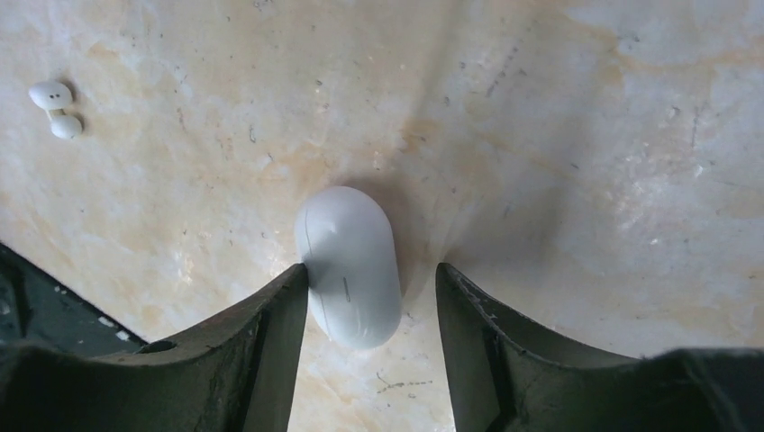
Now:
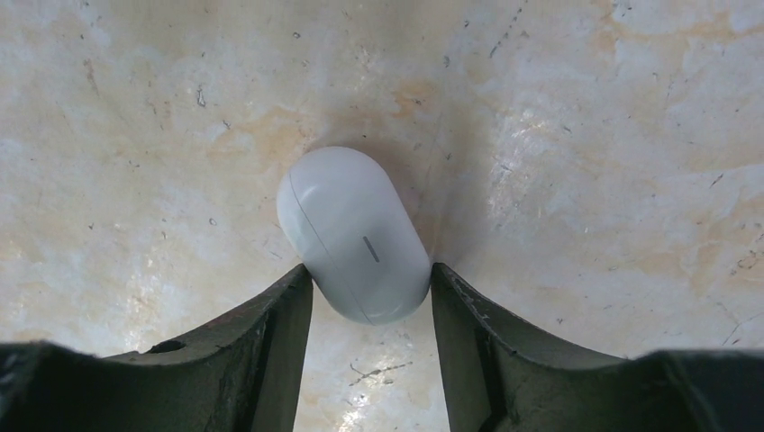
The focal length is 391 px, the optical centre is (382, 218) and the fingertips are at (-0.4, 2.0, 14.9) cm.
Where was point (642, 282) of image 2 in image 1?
[681, 336]
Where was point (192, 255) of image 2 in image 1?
[250, 260]
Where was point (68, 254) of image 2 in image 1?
[171, 251]
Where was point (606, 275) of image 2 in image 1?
[634, 324]
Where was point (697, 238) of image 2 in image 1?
[751, 295]
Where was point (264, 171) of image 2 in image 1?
[299, 196]
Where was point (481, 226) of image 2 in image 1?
[489, 257]
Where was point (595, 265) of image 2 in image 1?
[619, 311]
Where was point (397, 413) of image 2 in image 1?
[420, 426]
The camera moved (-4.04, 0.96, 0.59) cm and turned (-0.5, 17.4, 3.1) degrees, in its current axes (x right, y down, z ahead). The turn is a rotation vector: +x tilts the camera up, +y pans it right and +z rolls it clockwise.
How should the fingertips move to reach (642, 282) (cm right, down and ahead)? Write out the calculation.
In image 1: (681, 336)
Lens distortion: small
Without the rotation = (681, 336) rotated by (0.5, -17.4, -3.1) degrees = (529, 303)
Shift in x = 529 - 642 = -113 px
Pixels from centre = 529 - 382 = 147 px
Depth = (focal length × move right - pixels from centre × move ahead) / shift = (391 × (-4.04) - 147 × 0.59) / (-113) = (-1579.64 - 86.73) / (-113) = -1666.37 / (-113) = 14.7 cm
Right of the camera ≈ 9.9 cm
Down from the camera ≈ 2.4 cm
From the fingertips = (right, down, depth) - fingertips = (9.9, 2.4, 14.7) - (-0.4, 2.0, 14.9) = (10.3, 0.4, -0.2) cm
Between the fingers? no
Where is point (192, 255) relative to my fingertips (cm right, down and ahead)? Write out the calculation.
In image 1: (250, 260)
Lens distortion: small
Without the rotation = (250, 260) rotated by (0.5, -17.4, -3.1) degrees = (101, 275)
Shift in x = 101 - 192 = -91 px
Pixels from centre = 101 - 382 = -281 px
Depth = (focal length × move right - pixels from centre × move ahead) / shift = (391 × (-4.04) - (-281) × 0.59) / (-91) = (-1579.64 - (-165.79)) / (-91) = -1413.85 / (-91) = 15.5 cm
Right of the camera = (x - centre x) × depth / focal length = (192 - 382) × 15.5 / 391 = -7.5 cm
Down from the camera = (y - centre y) × depth / focal length = (255 - 218) × 15.5 / 391 = 1.5 cm
From the fingertips = (right, down, depth) - fingertips = (-7.5, 1.5, 15.5) - (-0.4, 2.0, 14.9) = (-7.1, -0.5, 0.6) cm
Between the fingers? no
